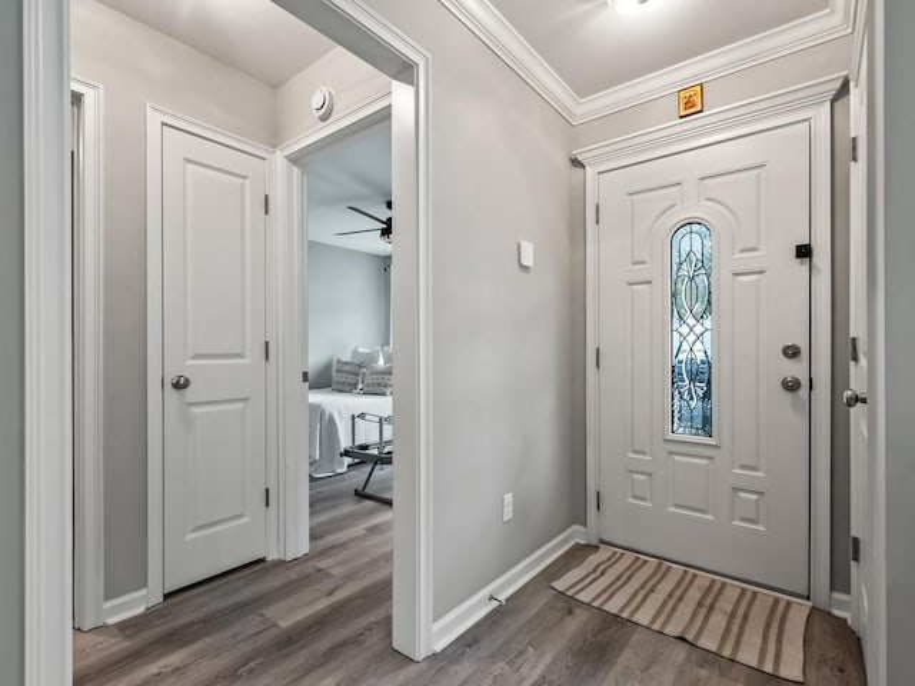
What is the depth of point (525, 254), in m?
2.236
